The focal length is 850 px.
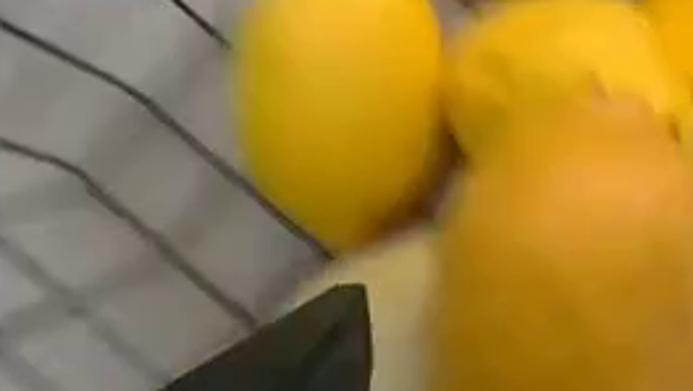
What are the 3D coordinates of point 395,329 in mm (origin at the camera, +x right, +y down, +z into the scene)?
(10, 26, 166)

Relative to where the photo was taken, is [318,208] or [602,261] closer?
[602,261]

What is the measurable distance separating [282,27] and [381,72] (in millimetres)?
24

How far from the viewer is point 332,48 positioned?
0.18 metres

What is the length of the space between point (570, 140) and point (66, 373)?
157 millimetres

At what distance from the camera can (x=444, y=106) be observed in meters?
0.18

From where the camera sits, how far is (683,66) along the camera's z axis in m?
0.17

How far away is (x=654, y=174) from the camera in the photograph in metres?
0.12

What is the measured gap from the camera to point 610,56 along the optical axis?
16.1cm

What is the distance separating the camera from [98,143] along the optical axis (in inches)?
9.22

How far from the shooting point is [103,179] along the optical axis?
0.23m

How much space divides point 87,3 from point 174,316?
8.4 cm

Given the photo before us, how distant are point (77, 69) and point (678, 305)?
0.17 meters

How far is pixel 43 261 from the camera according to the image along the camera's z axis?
235 mm

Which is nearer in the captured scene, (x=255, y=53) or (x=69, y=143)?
(x=255, y=53)

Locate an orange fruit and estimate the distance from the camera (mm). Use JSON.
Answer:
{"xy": [581, 305], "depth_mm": 118}

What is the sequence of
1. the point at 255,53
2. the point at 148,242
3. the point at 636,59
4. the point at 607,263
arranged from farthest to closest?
the point at 148,242
the point at 255,53
the point at 636,59
the point at 607,263

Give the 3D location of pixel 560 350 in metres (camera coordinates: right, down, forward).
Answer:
(0.031, 0.022, 0.121)
